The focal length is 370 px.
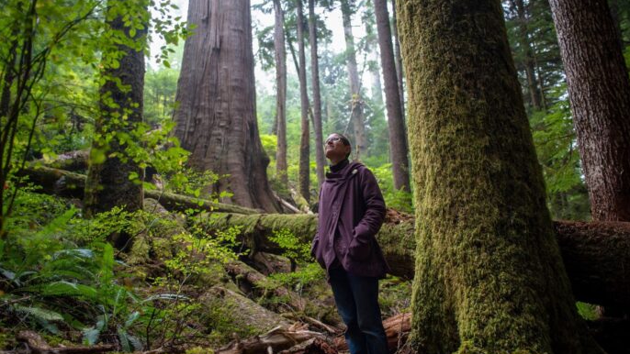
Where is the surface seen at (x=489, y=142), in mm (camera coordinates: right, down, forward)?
(1285, -254, 2725)

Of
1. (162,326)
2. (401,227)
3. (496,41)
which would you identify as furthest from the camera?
(401,227)

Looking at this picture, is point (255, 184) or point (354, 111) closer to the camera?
point (255, 184)

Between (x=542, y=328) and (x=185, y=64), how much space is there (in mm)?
10573

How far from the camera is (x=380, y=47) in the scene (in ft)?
39.2

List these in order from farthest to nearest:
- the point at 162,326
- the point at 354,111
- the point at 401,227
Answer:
the point at 354,111, the point at 401,227, the point at 162,326

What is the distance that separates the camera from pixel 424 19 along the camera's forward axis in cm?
314

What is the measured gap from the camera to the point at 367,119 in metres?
30.3

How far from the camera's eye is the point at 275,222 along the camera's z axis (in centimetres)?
619

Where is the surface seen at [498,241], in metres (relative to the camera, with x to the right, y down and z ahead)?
(1.25, 0.44, 2.51)

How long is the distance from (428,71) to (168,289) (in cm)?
358

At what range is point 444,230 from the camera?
2798 mm

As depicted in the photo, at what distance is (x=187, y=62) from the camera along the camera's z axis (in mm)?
10632

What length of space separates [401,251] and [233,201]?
556cm

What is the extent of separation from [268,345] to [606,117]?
14.5 feet

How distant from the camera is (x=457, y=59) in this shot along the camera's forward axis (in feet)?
9.57

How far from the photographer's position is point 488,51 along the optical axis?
114 inches

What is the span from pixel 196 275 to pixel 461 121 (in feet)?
13.7

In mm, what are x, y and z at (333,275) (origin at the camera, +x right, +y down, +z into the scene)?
(166, 869, 3264)

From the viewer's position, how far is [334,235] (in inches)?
126

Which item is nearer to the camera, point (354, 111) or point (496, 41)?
point (496, 41)

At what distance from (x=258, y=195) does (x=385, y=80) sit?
18.0ft
